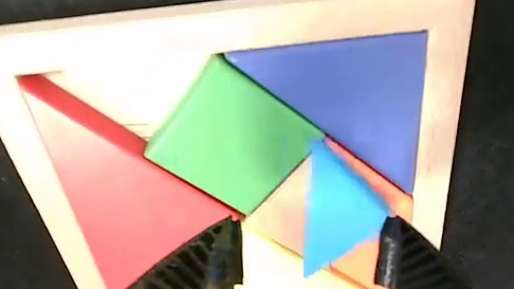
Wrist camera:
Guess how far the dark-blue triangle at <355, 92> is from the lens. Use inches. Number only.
5.0
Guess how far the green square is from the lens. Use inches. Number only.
5.2
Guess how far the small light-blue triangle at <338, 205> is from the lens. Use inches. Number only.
5.5
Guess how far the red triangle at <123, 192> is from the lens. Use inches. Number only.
5.6
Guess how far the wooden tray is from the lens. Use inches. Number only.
4.6
